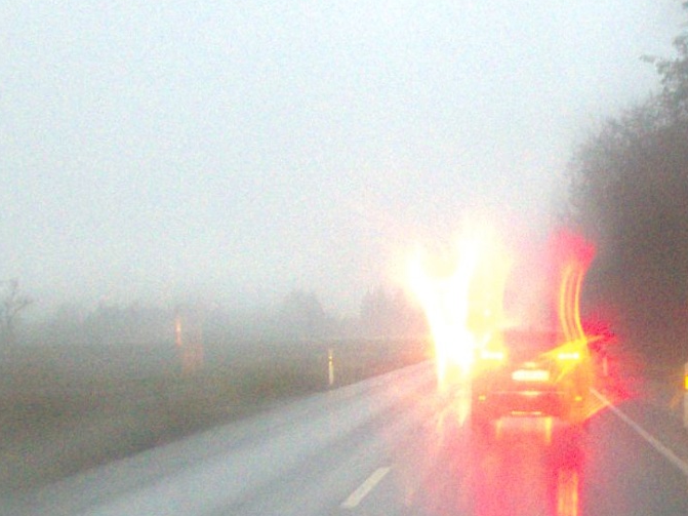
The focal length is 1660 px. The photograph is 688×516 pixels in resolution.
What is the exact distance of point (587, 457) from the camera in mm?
23137

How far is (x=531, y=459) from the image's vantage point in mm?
23094

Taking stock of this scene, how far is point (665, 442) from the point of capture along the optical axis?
22.1 m

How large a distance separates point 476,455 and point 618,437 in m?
2.04

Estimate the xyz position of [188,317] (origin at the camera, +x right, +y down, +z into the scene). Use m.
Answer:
(-4.03, 1.48, 44.21)

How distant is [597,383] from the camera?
2310cm

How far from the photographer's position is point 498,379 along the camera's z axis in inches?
912

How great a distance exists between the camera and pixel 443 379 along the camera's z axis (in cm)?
2332

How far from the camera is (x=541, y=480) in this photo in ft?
75.9

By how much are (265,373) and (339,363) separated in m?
5.41

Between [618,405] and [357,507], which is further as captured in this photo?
[618,405]

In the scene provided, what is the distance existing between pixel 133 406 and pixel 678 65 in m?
18.2

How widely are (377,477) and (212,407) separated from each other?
2669 cm

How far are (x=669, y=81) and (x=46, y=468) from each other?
1205 inches

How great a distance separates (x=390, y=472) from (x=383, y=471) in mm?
85

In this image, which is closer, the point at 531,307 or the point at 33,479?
the point at 33,479

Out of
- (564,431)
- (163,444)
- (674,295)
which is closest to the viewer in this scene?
(564,431)

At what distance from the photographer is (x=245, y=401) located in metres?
43.7

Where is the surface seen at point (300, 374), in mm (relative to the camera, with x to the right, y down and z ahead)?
(-1189, 3091, 46455)

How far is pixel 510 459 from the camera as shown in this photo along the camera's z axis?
2306cm

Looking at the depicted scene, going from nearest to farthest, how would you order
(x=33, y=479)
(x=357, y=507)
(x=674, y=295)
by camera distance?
(x=357, y=507) → (x=33, y=479) → (x=674, y=295)

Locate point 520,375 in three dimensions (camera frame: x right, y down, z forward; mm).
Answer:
(2462, 1584, 23190)

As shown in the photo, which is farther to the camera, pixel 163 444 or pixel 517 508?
pixel 163 444
